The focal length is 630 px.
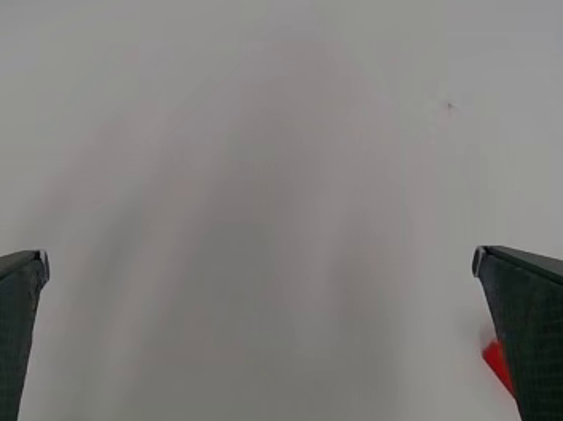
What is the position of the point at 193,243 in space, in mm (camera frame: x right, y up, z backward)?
(-31, -11, -218)

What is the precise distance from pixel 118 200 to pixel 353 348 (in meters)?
0.097

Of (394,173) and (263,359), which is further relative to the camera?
(394,173)

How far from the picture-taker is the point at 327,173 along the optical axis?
0.847ft

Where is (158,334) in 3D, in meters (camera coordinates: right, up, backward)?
(-0.038, -0.038, -0.190)

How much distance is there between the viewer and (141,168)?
0.779 ft

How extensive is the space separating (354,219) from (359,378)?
0.068 meters

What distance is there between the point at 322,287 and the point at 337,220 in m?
0.033

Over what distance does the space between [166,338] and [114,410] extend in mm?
29

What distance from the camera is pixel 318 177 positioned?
255mm

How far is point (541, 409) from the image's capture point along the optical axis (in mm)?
86

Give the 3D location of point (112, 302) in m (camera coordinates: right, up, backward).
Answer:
(-0.053, -0.029, -0.194)

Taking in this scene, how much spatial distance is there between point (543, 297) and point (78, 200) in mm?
171

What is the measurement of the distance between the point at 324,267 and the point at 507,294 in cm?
12.8

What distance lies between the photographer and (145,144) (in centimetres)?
24.7

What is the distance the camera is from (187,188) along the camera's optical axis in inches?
9.28

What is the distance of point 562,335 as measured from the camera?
0.267 ft

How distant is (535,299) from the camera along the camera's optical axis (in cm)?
8.9

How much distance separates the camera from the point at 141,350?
0.185m
